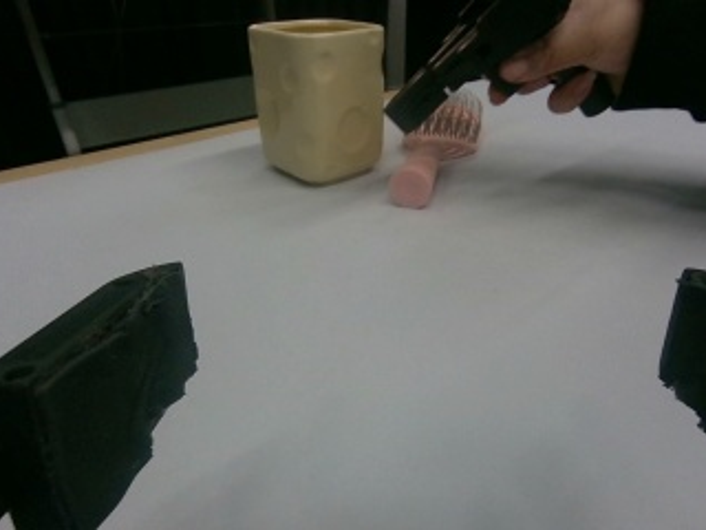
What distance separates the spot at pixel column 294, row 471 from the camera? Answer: 17.1 cm, roughly.
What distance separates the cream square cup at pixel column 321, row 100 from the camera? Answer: 34.1 cm, roughly.
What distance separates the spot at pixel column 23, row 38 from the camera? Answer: 140.7 cm, roughly.
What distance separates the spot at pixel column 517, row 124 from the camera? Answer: 51.8 cm, roughly.
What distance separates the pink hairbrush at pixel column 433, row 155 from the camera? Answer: 37.6 cm, roughly.
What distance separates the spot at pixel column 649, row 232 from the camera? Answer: 30.9 cm, roughly.
